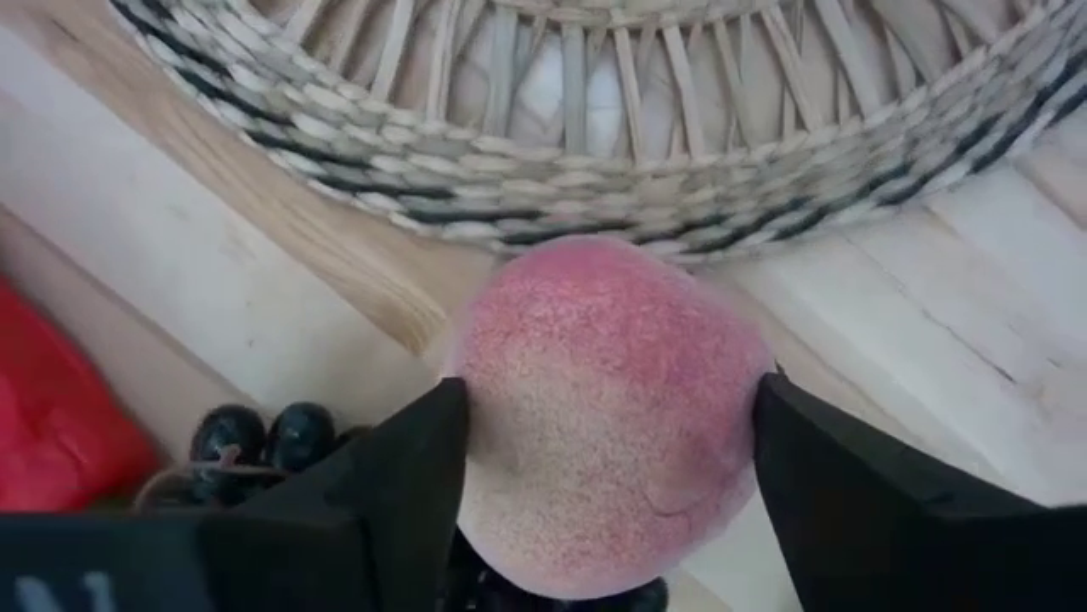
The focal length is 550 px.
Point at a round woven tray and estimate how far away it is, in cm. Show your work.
Position in the image: (704, 128)
Opposite edges: (236, 131), (1038, 131)
Apparent size = 1038 - 236 = 802 px
True size ≈ 21.9 cm
Distance from the camera = focal length · true size / apparent size = 550 · 21.9 / 802 = 15.0 cm
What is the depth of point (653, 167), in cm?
14.9
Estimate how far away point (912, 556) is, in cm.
6.0
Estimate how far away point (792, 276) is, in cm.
15.7
